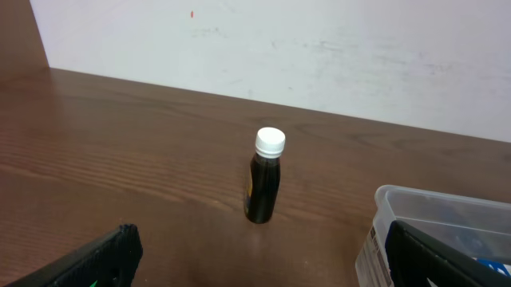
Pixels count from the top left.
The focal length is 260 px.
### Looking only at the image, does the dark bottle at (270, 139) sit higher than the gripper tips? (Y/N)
Y.

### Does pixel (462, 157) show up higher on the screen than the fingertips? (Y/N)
Y.

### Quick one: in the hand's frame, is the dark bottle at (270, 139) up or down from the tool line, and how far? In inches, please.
Go 1.5 in down.

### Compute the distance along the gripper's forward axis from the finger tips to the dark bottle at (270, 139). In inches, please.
I'd say 6.5 in.

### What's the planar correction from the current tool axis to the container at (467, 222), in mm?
The gripper should go 204 mm right and 105 mm down.

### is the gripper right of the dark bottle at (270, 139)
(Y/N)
N

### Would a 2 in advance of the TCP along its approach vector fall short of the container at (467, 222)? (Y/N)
Y

